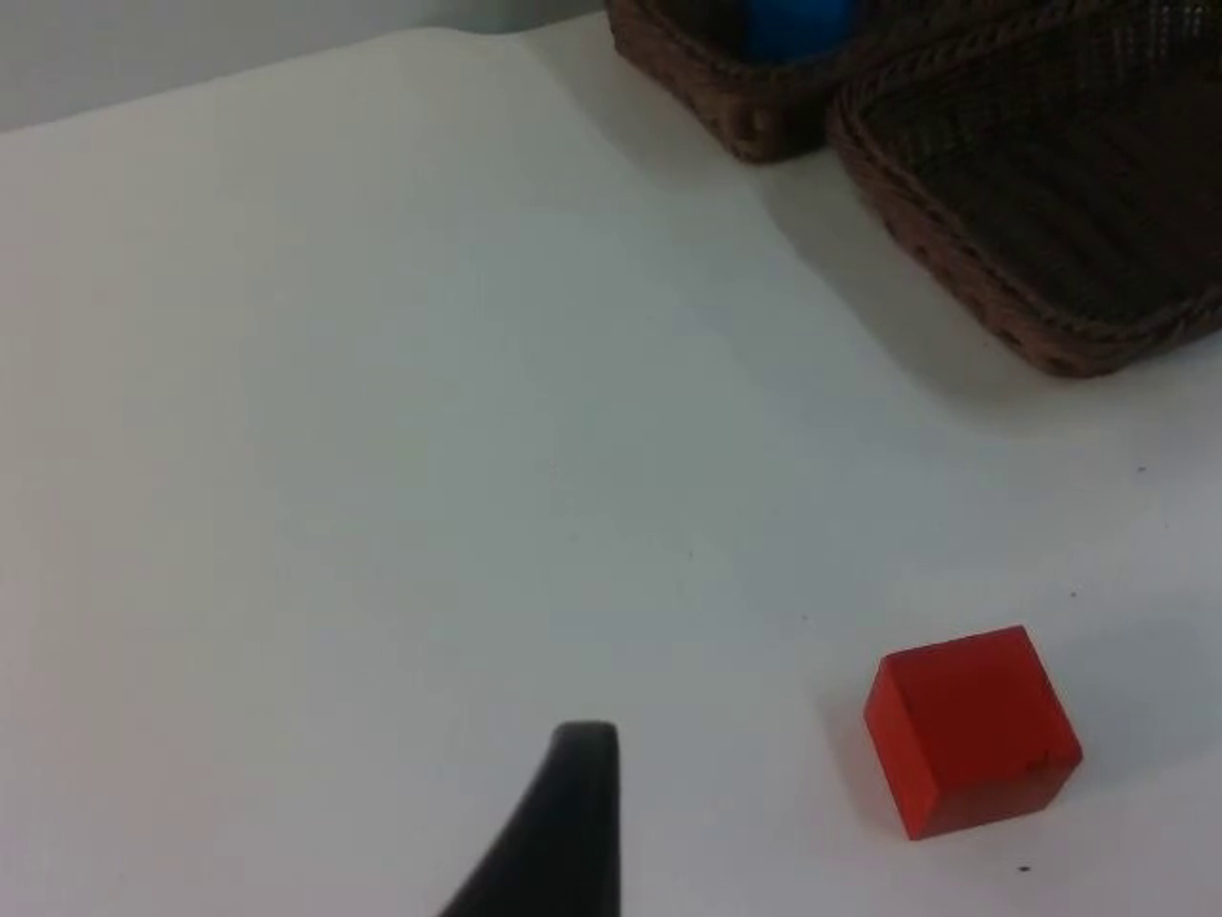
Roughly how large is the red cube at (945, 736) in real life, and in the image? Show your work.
Physical span ≈ 6.7 cm
Endpoints: (877, 754), (1062, 707)
Span in the image = √((1062 - 877)² + (754 - 707)²) = 191 px
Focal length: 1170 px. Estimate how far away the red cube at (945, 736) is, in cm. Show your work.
Depth = focal length · physical span / span in the image = 1170 · 6.7 / 191 = 41.0 cm
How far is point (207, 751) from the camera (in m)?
0.432
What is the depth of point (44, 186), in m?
0.616
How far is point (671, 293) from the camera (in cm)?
55.8
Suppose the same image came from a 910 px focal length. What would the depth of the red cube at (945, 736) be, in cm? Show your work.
Depth = focal length · physical span / span in the image = 910 · 6.7 / 191 = 31.9 cm
